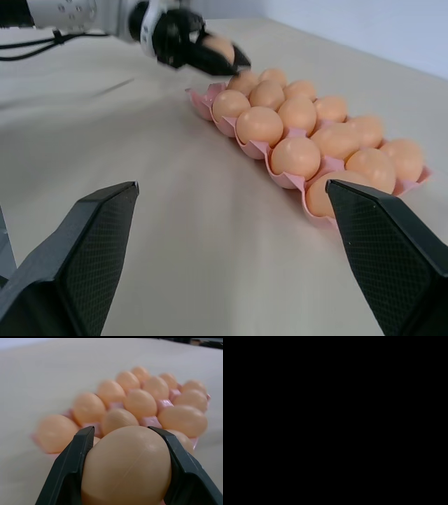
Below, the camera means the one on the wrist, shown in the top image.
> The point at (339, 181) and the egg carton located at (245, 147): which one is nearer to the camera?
point at (339, 181)
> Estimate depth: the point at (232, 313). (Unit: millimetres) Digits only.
166
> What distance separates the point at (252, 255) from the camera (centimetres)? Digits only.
20.0
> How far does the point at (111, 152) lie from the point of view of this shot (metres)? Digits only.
0.274
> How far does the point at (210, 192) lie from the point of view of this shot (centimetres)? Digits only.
24.9
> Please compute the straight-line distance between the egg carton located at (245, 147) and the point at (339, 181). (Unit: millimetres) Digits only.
175
